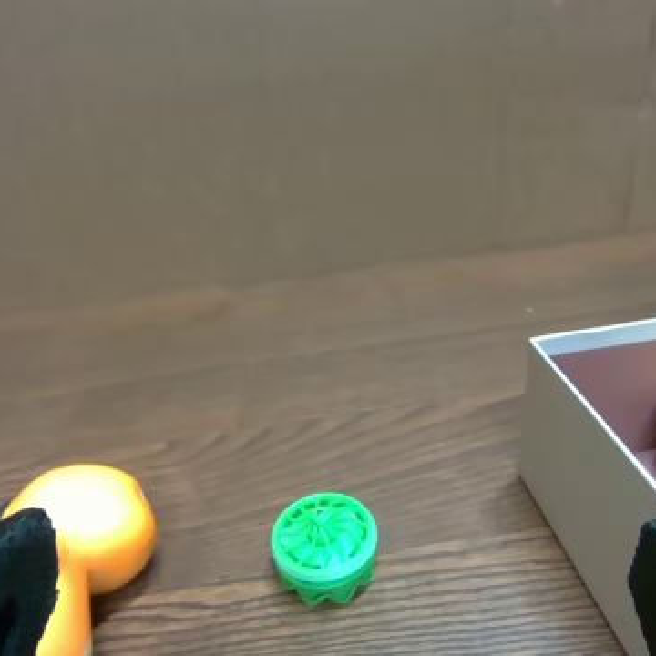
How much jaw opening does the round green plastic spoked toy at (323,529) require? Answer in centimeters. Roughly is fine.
5
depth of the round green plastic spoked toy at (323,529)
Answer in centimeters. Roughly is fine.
29
